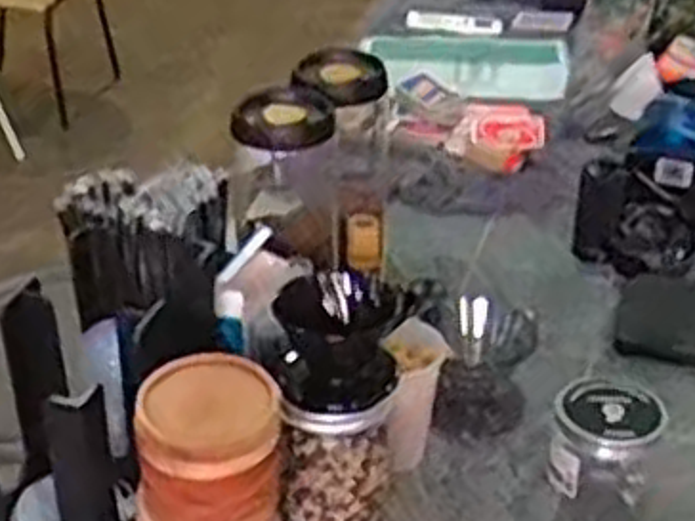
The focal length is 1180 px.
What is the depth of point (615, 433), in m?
0.94
